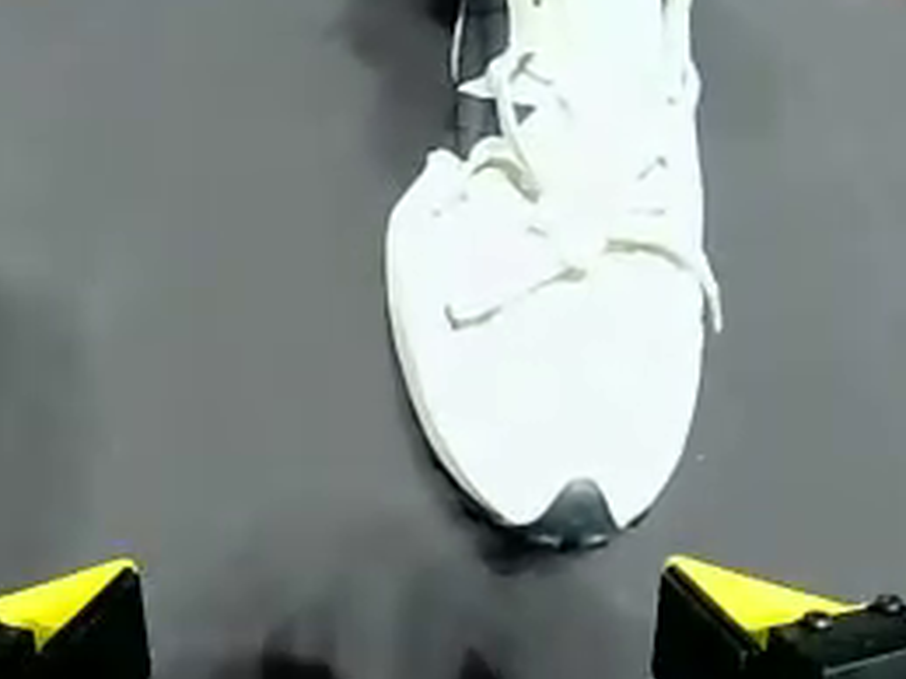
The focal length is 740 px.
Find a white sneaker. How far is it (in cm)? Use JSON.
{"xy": [550, 292], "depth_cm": 22.4}
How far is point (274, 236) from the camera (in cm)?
29.3
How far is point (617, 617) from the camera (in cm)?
22.5
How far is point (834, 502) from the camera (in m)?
0.244
